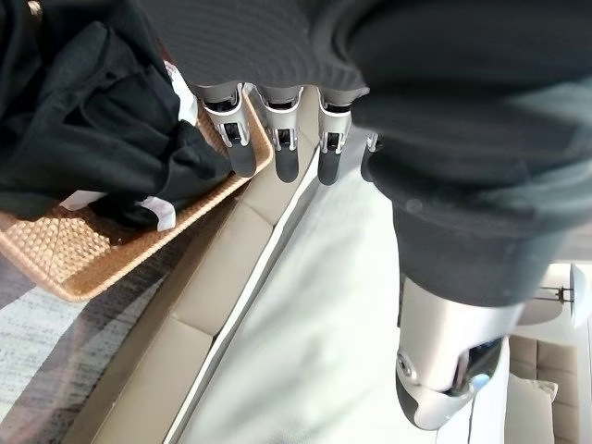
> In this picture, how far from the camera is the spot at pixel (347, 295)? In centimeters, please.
I'd estimate 45.0cm.
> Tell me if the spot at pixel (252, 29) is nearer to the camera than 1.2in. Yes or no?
No.
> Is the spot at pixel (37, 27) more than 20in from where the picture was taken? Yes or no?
No.
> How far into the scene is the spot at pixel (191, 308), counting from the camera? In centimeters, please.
About 43.2cm.
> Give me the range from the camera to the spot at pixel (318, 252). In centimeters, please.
Depth: 49.2cm.
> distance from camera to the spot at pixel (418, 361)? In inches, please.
The depth is 3.0in.
